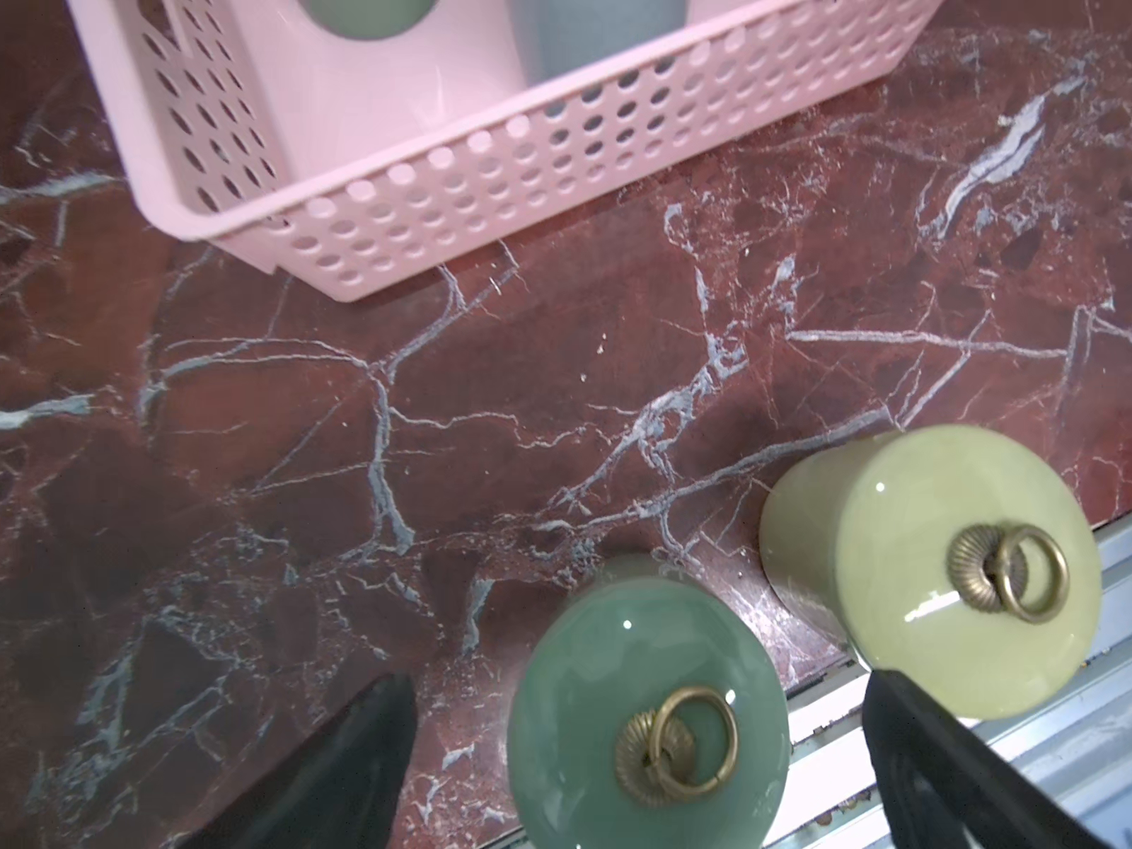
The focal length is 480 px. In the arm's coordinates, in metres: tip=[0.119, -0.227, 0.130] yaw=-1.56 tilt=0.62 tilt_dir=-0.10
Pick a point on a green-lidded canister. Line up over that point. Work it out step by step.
Green-lidded canister: pixel (650, 673)
Spot straight below the gripper: (628, 641)
Offset right in the picture ≈ 0.005 m
Offset up in the picture ≈ -0.007 m
Picture right, in the arm's axes = (cos(yaw), sin(yaw)) = (cos(-1.56), sin(-1.56)) = (0.011, -1.000)
Picture up, in the arm's axes = (-sin(yaw), cos(yaw)) = (1.000, 0.011)
Move = offset right × picture right + offset up × picture up = 0.005 × (0.011, -1.000) + (-0.007) × (1.000, 0.011) = (-0.007, -0.005) m
New position = tip + move = (0.119, -0.227) + (-0.007, -0.005) = (0.112, -0.232) m
Distance to move = √((-0.007)² + (-0.005)²) = 0.009 m
Lined up before moving (within 0.02 m)? 0.009 < 0.02, so yes
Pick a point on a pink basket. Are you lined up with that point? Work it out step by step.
Pink basket: pixel (245, 131)
Spot straight below the gripper: (628, 641)
Offset right in the picture ≈ -0.162 m
Offset up in the picture ≈ 0.184 m
Picture right, in the arm's axes = (cos(yaw), sin(yaw)) = (cos(-1.56), sin(-1.56)) = (0.011, -1.000)
Picture up, in the arm's axes = (-sin(yaw), cos(yaw)) = (1.000, 0.011)
Move = offset right × picture right + offset up × picture up = -0.162 × (0.011, -1.000) + 0.184 × (1.000, 0.011) = (0.182, 0.164) m
New position = tip + move = (0.119, -0.227) + (0.182, 0.164) = (0.301, -0.063) m
Distance to move = √(0.182² + 0.164²) = 0.245 m
Lined up (within 0.02 m)? 0.245 ≥ 0.02, so no
